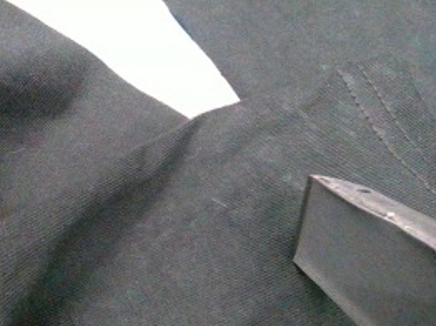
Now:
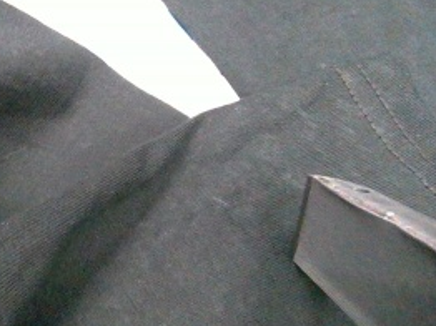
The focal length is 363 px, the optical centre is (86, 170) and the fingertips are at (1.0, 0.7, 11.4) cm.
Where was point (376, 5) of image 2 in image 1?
[380, 7]
